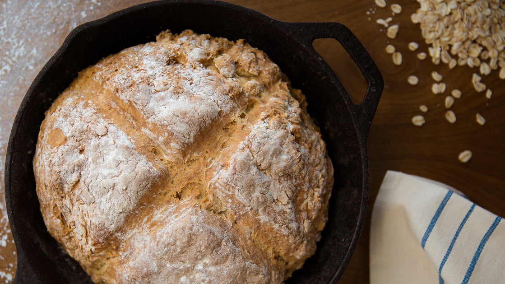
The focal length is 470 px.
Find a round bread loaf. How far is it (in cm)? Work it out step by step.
Position in the image: (184, 179)
Edges: (72, 82), (293, 270)
Size in pixels = sqrt((293 - 72)**2 + (270 - 82)**2) = 290 px
True size ~ 23.1 cm
Depth = focal length * true size / size in pixels = 470 * 23.1 / 290 = 37.4 cm
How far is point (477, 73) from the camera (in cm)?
47.8
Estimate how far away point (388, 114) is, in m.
0.476
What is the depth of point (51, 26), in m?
0.477
